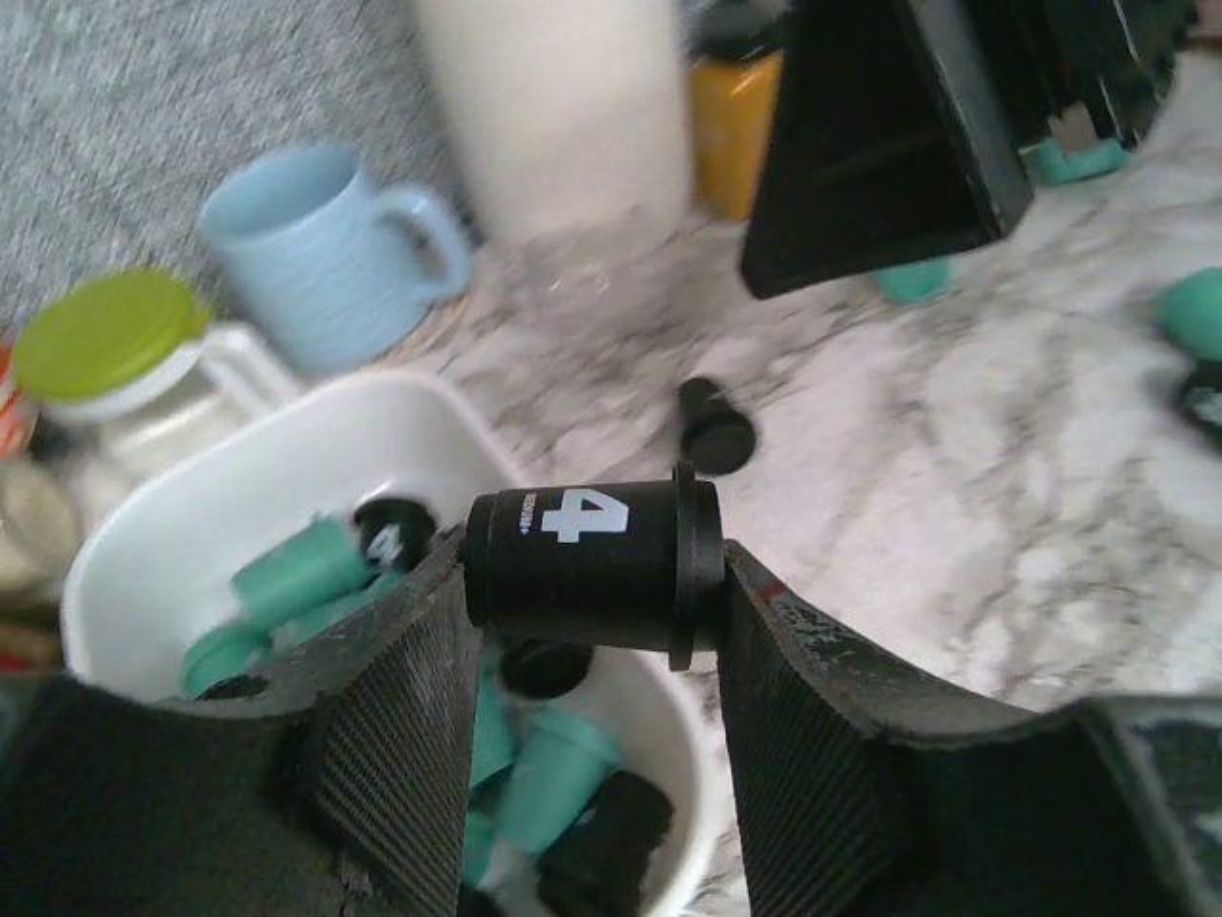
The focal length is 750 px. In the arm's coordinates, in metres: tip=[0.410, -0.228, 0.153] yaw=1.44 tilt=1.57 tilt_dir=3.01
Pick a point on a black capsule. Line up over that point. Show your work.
Black capsule: pixel (573, 558)
Where the gripper would land: (579, 551)
Error right in the image ≈ 0.003 m
Error up in the image ≈ -0.012 m
Image right, in the arm's axes = (cos(yaw), sin(yaw)) = (cos(1.44), sin(1.44)) = (0.130, 0.991)
Image up, in the arm's axes = (-sin(yaw), cos(yaw)) = (-0.991, 0.130)
Move = error right × image right + error up × image up = 0.003 × (0.130, 0.991) + (-0.012) × (-0.991, 0.130) = (0.012, 0.001) m
New position = tip + move = (0.410, -0.228) + (0.012, 0.001) = (0.422, -0.227) m
Length of the move = √(0.012² + 0.001²) = 0.012 m
Already lined up (within 0.02 m)? 0.012 < 0.02, so yes
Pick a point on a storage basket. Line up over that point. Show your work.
Storage basket: pixel (182, 545)
Where the gripper would land: (579, 551)
Error right in the image ≈ -0.189 m
Error up in the image ≈ 0.089 m
Image right, in the arm's axes = (cos(yaw), sin(yaw)) = (cos(1.44), sin(1.44)) = (0.130, 0.991)
Image up, in the arm's axes = (-sin(yaw), cos(yaw)) = (-0.991, 0.130)
Move = error right × image right + error up × image up = -0.189 × (0.130, 0.991) + 0.089 × (-0.991, 0.130) = (-0.113, -0.176) m
New position = tip + move = (0.410, -0.228) + (-0.113, -0.176) = (0.297, -0.404) m
Length of the move = √((-0.113)² + (-0.176)²) = 0.209 m
Already lined up (within 0.02 m)? 0.209 ≥ 0.02, so no
